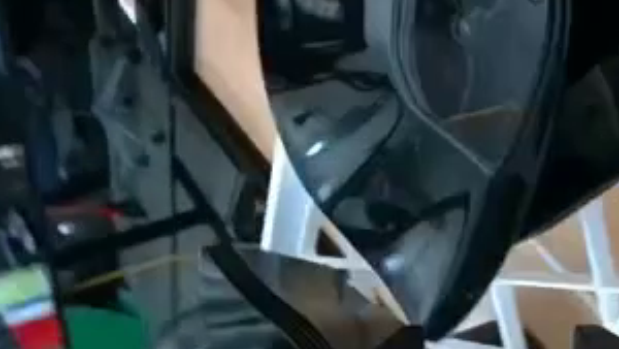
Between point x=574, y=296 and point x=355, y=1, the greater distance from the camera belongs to point x=574, y=296.
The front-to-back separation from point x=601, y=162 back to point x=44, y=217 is 232 cm.
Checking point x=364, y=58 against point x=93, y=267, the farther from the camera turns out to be point x=93, y=267.
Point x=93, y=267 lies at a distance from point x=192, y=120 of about 283 cm.
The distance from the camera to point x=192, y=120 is 68 cm.
